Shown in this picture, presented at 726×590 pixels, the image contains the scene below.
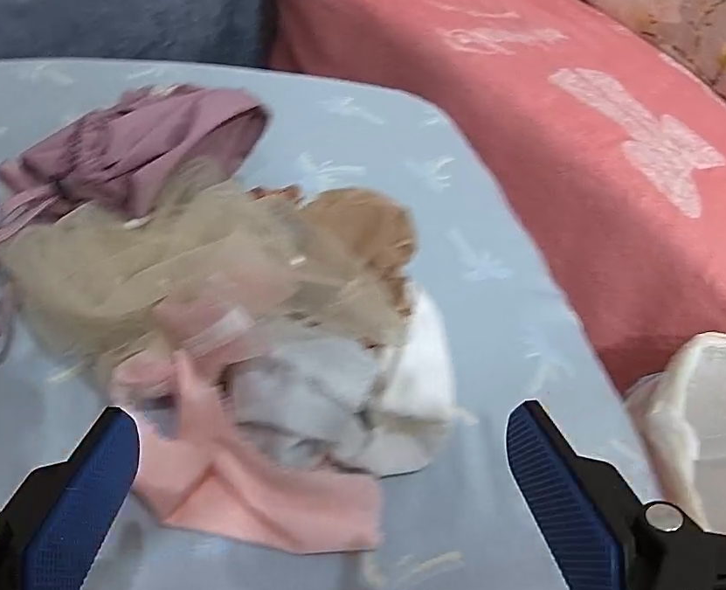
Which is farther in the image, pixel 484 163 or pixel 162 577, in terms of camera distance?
pixel 484 163

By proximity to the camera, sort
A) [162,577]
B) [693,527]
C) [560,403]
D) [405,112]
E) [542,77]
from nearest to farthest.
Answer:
[693,527] → [162,577] → [560,403] → [405,112] → [542,77]

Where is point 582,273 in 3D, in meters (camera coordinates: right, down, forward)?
(0.211, -0.019, 0.487)

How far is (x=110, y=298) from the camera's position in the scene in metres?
0.189

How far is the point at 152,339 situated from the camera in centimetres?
20.0

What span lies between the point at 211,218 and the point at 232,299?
0.040 metres

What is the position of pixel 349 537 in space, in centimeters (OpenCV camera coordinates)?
(-0.4, 10.2, 21.0)

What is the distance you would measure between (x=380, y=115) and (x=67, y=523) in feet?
1.358

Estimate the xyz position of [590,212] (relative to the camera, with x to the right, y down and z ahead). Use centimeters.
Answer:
(21.1, -7.3, 46.2)

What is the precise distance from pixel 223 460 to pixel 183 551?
1.66 inches

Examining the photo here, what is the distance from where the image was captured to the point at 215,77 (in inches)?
15.68

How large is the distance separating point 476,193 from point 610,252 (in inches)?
6.14

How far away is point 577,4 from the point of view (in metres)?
0.849

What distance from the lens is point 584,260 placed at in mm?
480

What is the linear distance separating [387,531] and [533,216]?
367 millimetres

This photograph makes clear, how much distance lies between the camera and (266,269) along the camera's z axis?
0.695 ft

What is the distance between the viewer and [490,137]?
49.8cm

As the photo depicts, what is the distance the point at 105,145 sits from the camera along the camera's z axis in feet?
0.686

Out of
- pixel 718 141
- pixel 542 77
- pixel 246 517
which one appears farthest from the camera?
pixel 718 141

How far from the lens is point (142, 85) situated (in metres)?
0.362

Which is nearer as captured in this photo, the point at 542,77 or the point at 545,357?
the point at 545,357

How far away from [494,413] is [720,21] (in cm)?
97.0

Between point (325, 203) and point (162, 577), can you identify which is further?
point (325, 203)
